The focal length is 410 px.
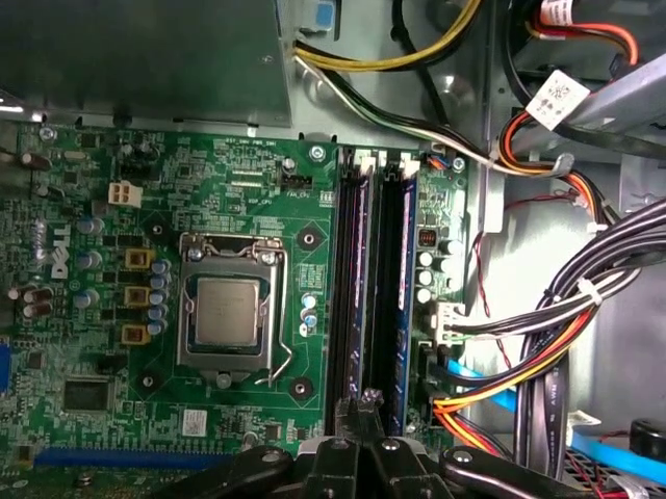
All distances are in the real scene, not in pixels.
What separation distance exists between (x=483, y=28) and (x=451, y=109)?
0.05 metres

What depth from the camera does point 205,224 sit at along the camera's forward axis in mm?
205

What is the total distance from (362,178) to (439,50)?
0.209 feet

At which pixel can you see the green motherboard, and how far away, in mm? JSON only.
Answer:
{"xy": [209, 177], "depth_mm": 205}

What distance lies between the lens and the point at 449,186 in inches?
8.36

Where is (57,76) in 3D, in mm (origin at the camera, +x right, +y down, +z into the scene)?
(-111, -73, 166)

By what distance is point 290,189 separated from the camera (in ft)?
0.68

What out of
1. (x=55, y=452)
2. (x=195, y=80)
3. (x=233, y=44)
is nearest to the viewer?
(x=233, y=44)

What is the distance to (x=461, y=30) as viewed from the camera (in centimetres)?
16.4

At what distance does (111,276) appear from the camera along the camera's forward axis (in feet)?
0.66

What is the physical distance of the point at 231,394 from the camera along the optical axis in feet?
0.67

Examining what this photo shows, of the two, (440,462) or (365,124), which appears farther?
(365,124)

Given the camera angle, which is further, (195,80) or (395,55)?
(395,55)

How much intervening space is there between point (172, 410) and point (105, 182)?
0.12 metres

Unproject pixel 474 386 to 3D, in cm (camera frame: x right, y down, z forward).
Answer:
(5.9, 5.5, 17.1)

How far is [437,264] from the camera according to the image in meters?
0.21

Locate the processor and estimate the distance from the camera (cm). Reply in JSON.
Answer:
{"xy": [227, 313], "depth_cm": 19.9}

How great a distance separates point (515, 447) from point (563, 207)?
0.14m

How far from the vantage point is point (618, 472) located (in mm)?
183
